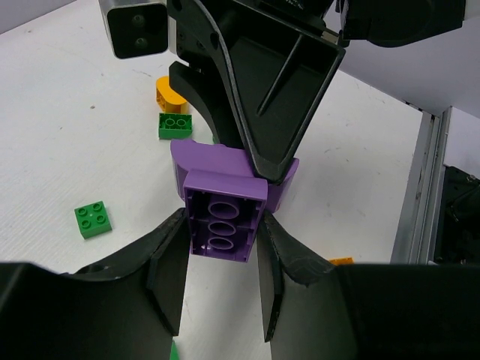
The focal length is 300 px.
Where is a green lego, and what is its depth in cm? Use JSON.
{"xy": [92, 217], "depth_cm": 33.4}
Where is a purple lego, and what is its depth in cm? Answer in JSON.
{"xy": [222, 193], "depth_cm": 11.6}
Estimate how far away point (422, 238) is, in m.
0.435
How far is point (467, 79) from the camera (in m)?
0.568
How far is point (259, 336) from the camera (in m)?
0.319
